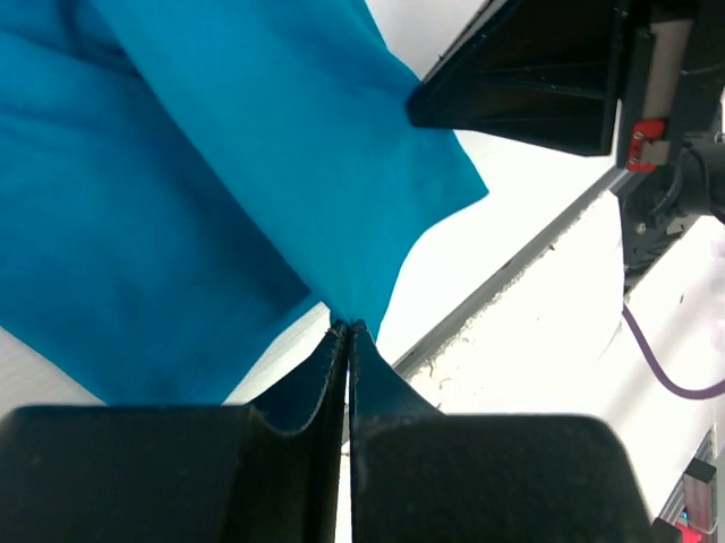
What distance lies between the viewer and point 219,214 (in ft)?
0.563

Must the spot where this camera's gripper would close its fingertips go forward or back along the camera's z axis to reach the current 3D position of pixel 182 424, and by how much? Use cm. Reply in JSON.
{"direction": "back", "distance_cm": 11.5}

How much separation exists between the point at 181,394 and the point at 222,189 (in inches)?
3.30

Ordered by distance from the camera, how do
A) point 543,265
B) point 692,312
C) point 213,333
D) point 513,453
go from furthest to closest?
point 692,312 → point 543,265 → point 213,333 → point 513,453

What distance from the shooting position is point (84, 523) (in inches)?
1.14

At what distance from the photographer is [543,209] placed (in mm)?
305

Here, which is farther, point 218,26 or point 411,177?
point 411,177

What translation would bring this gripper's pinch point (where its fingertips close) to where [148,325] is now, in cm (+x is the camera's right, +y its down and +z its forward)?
(-7.5, -0.6, 1.6)

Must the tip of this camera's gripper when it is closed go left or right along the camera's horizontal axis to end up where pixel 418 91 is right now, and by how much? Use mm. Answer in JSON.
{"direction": "right", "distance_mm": 28}

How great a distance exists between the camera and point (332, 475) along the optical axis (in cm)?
6.7

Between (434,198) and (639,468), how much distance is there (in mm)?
499

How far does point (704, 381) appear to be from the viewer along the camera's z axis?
613mm

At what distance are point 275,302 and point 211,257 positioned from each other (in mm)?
35

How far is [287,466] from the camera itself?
0.048m

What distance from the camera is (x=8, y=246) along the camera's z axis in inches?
5.29

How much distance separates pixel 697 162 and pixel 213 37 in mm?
402

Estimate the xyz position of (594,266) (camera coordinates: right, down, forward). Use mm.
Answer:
(179, -7, 350)

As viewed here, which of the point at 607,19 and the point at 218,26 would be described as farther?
the point at 218,26

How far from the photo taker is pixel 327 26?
0.564 feet

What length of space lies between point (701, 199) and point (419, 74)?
0.302m

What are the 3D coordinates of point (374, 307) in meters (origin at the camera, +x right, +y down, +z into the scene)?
(0.002, 0.016, 0.228)

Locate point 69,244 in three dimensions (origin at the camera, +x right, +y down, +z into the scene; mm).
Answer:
(-99, -10, 144)

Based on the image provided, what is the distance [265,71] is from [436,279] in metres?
0.143

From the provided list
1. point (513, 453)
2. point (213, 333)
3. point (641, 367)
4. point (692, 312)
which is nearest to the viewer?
point (513, 453)

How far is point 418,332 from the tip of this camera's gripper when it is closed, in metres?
0.115

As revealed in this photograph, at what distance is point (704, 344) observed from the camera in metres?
0.581

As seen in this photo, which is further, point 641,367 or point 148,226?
point 641,367
